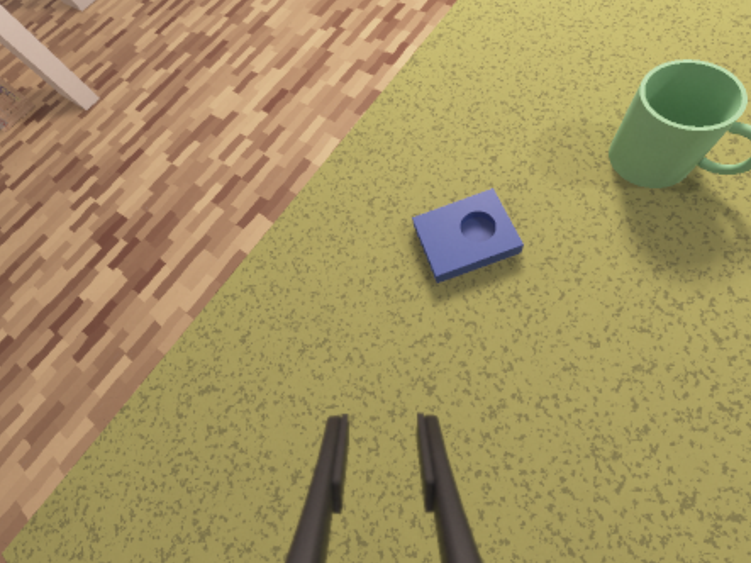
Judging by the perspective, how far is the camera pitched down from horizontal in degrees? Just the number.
67
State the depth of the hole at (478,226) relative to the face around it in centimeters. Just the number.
1.3
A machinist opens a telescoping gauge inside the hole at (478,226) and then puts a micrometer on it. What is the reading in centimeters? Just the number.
3.7
